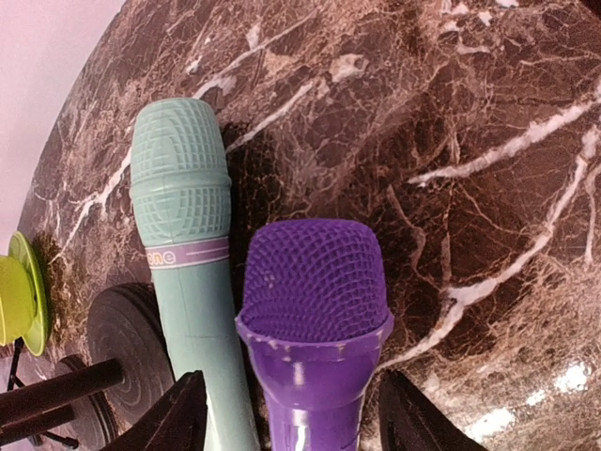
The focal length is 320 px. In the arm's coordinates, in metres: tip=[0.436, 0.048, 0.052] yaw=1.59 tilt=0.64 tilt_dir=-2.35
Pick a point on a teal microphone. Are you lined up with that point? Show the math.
Teal microphone: pixel (180, 180)
Spot straight below the gripper: (292, 389)
Gap right in the image ≈ -0.049 m
Gap up in the image ≈ 0.069 m
Image right, in the arm's axes = (cos(yaw), sin(yaw)) = (cos(1.59), sin(1.59)) = (-0.019, 1.000)
Image up, in the arm's axes = (-sin(yaw), cos(yaw)) = (-1.000, -0.019)
Move = gap right · image right + gap up · image up = -0.049 · (-0.019, 1.000) + 0.069 · (-1.000, -0.019) = (-0.068, -0.050) m
Goal = tip + move = (0.436, 0.048) + (-0.068, -0.050) = (0.368, -0.002) m
Distance to move = √((-0.068)² + (-0.050)²) = 0.084 m
Lined up (within 0.02 m)? 0.084 ≥ 0.02, so no
